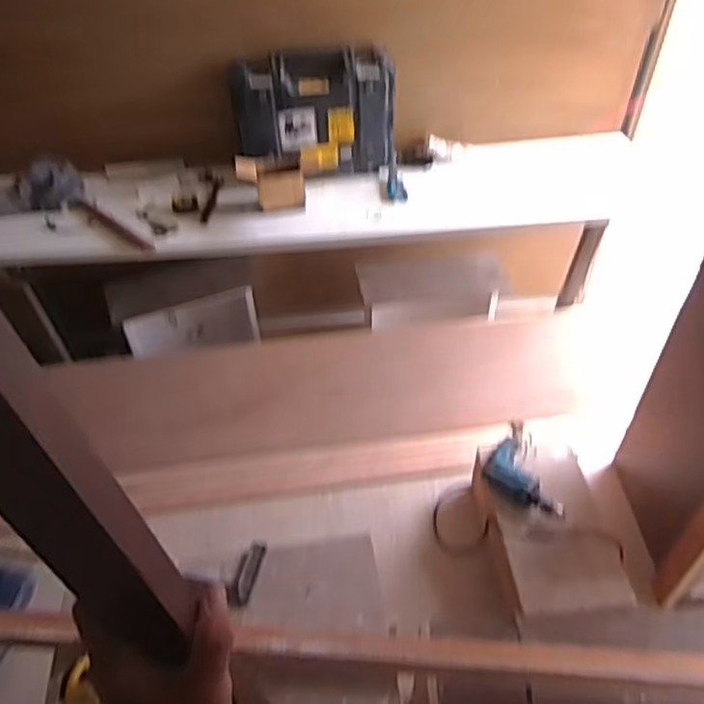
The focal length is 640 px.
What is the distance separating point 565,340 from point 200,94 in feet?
4.47

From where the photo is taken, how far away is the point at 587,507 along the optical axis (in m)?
1.75

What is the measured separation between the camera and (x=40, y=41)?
1.73 metres

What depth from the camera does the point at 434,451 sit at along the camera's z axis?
2.07 m

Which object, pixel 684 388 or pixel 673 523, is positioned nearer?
pixel 684 388

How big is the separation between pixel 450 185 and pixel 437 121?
0.21 meters

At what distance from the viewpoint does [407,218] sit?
1762 mm

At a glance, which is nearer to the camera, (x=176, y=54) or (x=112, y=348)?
(x=176, y=54)

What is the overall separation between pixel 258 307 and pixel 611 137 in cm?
121.9

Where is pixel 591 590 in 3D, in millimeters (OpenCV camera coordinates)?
(579, 576, 1540)

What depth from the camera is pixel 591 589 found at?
1.54m

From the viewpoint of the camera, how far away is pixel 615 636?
1.24 m

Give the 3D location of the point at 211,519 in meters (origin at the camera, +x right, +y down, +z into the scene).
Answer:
(-0.429, 0.511, 1.948)

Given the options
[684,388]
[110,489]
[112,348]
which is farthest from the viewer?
[112,348]

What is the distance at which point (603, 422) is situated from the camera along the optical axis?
2086 mm

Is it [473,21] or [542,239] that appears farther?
[542,239]

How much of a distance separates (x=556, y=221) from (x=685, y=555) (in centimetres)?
99.3

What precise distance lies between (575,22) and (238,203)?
1.05m

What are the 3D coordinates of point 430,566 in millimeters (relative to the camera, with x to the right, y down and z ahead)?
(217, 592, 1760)

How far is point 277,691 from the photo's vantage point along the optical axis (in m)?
1.10

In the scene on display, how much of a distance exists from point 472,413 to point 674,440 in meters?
0.64

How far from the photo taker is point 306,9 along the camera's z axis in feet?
5.47

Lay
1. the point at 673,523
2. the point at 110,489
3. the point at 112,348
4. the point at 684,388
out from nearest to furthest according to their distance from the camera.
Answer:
the point at 110,489 → the point at 684,388 → the point at 673,523 → the point at 112,348
